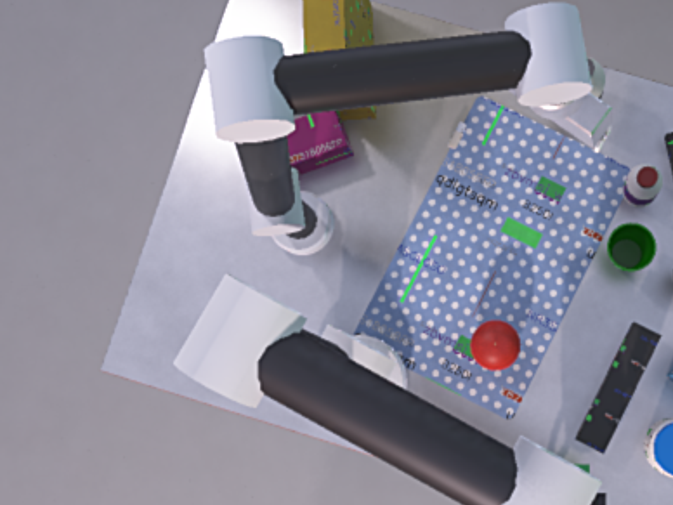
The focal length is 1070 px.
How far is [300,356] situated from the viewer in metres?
1.194

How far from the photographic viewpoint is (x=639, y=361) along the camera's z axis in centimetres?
151.1

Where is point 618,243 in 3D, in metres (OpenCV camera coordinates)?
(0.421, -0.013, 1.574)

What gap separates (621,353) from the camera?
1.517 metres

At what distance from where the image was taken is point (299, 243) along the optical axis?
5.330 feet

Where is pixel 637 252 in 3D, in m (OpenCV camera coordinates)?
(0.449, 0.000, 1.567)

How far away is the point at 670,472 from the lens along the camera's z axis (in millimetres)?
1429

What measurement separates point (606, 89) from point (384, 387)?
0.682 metres

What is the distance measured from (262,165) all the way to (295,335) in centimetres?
19.5

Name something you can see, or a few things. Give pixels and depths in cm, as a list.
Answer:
- cup [632,247]: 157.0 cm

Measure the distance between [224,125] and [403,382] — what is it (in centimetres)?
70.7

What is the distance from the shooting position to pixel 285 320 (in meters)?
1.198

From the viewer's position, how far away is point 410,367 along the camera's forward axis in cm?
160.5

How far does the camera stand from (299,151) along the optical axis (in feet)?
5.273
